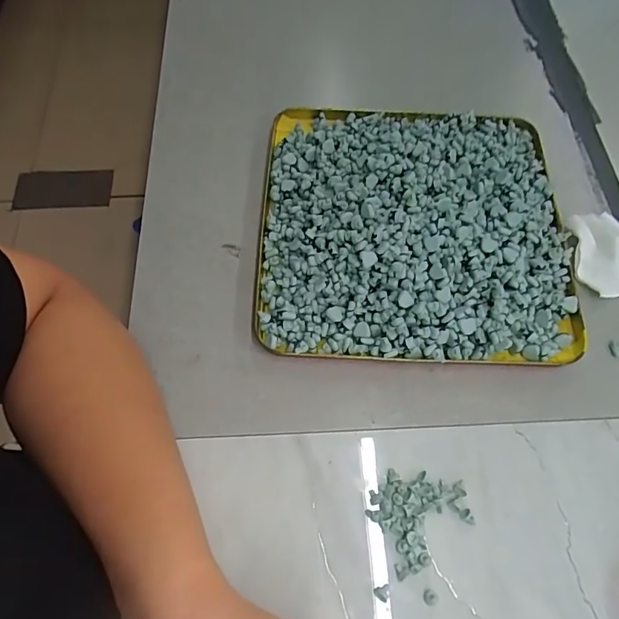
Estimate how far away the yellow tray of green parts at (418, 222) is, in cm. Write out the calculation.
Edges: (256, 255), (571, 253)
Physical size ≈ 25.0 cm
Apparent size = √((571 − 256)² + (255 − 253)²) = 315 px
Focal length ≈ 470 px
Distance = focal length × physical size / apparent size = 470 × 25.0 / 315 = 37.3 cm
